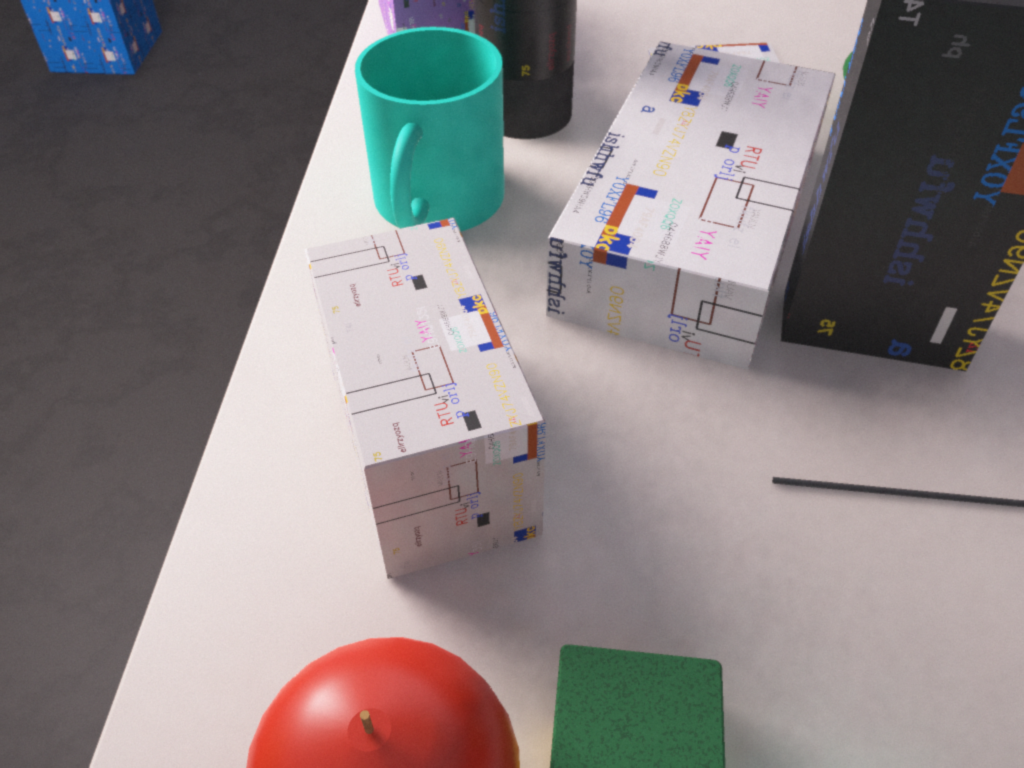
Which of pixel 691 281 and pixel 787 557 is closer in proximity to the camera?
pixel 787 557

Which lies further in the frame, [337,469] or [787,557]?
[337,469]

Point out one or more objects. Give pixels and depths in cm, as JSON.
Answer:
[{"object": "mug", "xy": [433, 129], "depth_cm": 46.8}]

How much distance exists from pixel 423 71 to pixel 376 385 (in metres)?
0.252

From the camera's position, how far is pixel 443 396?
34.0cm

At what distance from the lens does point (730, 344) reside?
441 mm

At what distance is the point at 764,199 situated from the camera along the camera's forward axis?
453 mm

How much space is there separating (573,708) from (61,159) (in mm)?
1708

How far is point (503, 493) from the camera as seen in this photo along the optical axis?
35.7 cm

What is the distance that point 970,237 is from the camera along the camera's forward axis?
392 mm

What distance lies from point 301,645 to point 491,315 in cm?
14.7

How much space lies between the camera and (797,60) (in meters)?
0.638

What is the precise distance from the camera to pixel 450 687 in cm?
27.3

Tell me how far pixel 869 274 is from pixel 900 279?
1.3cm

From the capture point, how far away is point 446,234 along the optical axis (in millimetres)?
401

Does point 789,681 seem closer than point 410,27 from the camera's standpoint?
Yes

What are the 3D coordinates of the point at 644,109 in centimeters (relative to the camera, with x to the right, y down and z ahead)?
(7.2, -14.9, 50.6)

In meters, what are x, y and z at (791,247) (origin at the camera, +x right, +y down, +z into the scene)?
(0.152, -0.074, 0.509)
